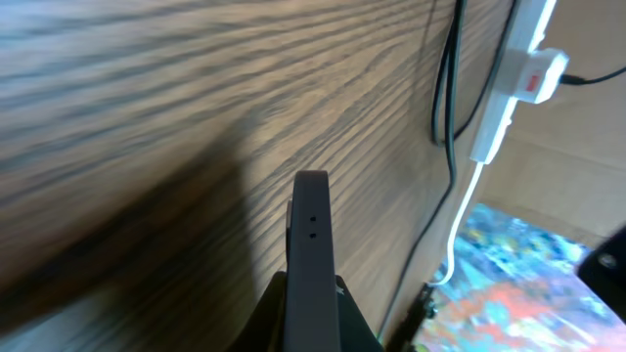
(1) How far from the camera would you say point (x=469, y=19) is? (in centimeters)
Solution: Estimated at 20.8 cm.
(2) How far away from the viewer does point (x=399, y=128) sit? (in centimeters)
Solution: Estimated at 18.1 cm.
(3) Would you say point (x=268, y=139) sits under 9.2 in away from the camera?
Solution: yes
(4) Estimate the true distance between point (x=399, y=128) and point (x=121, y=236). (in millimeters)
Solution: Approximately 149 mm.
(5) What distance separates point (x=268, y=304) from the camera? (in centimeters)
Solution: The camera is 7.2 cm from point (x=268, y=304).
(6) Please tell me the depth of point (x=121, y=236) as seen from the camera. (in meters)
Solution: Approximately 0.071 m.
